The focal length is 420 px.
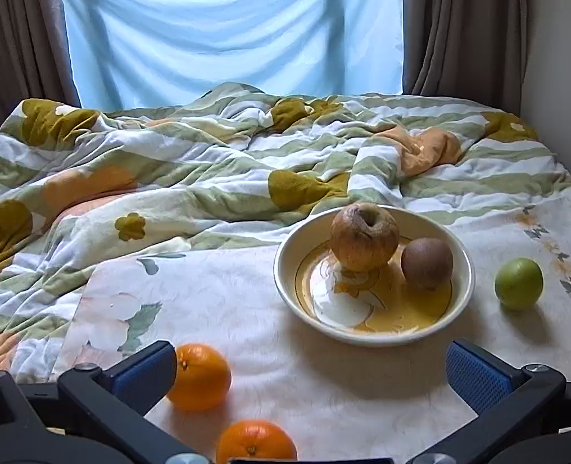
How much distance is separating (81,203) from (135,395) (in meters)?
0.89

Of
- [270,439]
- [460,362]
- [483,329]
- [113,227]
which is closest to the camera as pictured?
[460,362]

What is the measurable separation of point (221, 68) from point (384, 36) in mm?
627

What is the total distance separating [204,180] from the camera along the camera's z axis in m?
0.91

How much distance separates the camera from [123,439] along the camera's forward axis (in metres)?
0.07

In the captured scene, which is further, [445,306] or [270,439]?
[445,306]

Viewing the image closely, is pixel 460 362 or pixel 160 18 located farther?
pixel 160 18

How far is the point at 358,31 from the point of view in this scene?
4.671 feet

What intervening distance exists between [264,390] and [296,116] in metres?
0.98

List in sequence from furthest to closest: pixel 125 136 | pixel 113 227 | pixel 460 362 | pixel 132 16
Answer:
pixel 132 16
pixel 125 136
pixel 113 227
pixel 460 362

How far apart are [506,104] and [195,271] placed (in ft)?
4.43

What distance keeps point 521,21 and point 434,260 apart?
1233 mm

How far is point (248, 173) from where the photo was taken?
2.896 feet

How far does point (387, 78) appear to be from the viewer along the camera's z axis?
5.043 feet

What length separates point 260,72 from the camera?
1498 millimetres

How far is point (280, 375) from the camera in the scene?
13.30 inches

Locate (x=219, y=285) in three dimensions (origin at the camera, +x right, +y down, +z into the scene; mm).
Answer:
(-69, 56, 432)

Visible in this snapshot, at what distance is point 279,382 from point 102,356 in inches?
6.87

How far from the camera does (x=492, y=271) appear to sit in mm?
413

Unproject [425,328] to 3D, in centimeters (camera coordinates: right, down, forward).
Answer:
(12.5, 8.6, 35.2)

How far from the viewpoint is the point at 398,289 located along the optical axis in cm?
39.7

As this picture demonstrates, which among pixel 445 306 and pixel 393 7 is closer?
pixel 445 306

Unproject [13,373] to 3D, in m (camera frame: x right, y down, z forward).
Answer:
(-0.458, 0.229, 0.561)
